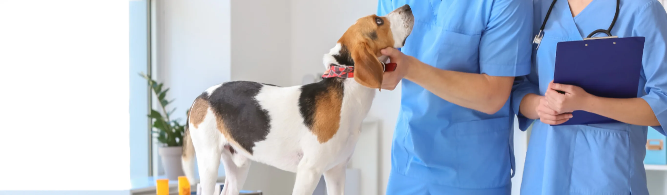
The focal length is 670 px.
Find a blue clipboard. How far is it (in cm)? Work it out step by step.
Position in the image: (599, 70)
Endpoints: (554, 82), (643, 50)
Size in the image = √((643 - 554)² + (82 - 50)²) = 95 px
Real size ≈ 24.0 cm
Depth = focal length · real size / size in the image = 670 · 24.0 / 95 = 169.3 cm
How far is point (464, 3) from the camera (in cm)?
190.3
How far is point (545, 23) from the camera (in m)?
1.915
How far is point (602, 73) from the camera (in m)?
1.713
